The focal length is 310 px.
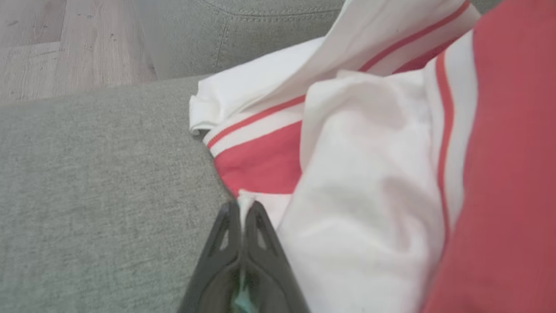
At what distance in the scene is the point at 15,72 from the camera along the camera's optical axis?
0.709 meters

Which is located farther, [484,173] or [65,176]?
[65,176]

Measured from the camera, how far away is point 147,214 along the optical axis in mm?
112

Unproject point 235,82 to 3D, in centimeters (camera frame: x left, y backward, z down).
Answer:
(2.1, -15.5, -3.7)

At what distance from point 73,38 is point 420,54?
98.1cm

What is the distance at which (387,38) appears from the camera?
14.8 centimetres

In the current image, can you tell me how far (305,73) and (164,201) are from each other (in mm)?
81

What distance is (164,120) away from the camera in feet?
0.504

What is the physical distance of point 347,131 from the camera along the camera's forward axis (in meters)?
0.114

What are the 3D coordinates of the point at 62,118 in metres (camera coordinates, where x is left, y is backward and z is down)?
(0.111, -0.148, -0.020)

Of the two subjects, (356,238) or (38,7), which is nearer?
(356,238)

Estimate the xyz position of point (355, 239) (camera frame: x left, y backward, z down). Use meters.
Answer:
(-0.023, -0.093, 0.025)

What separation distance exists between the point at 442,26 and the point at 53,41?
994mm

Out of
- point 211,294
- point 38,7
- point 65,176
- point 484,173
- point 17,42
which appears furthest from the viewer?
point 38,7

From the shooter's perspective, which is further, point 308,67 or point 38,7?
point 38,7

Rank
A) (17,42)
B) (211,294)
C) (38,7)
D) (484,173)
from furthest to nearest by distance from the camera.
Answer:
(38,7) > (17,42) > (484,173) > (211,294)

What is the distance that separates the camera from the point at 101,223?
0.106 meters

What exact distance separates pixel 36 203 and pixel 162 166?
0.052m

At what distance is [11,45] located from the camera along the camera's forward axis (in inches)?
30.68

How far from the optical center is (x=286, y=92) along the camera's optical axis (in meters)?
0.141

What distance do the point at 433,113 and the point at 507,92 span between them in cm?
2.4

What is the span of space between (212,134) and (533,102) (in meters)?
0.110

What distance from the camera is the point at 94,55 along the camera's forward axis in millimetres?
795
